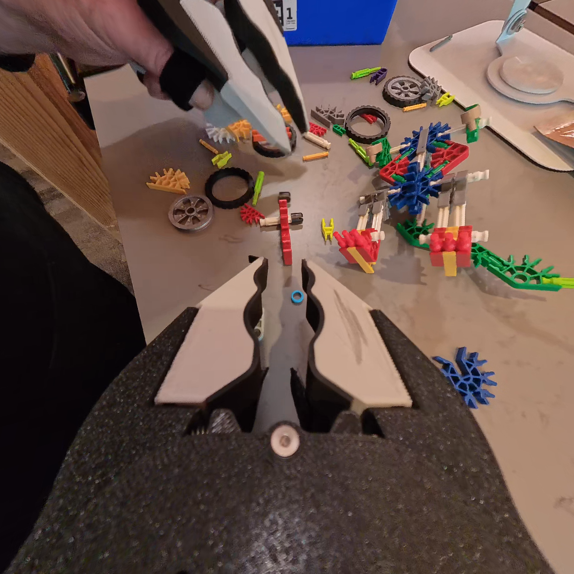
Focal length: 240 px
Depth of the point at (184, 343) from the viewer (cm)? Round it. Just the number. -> 8
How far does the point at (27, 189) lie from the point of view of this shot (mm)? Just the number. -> 196
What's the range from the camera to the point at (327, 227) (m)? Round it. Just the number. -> 0.20
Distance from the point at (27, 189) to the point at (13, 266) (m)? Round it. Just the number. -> 0.10
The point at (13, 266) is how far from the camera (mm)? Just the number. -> 141
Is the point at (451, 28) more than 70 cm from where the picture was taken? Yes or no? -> no
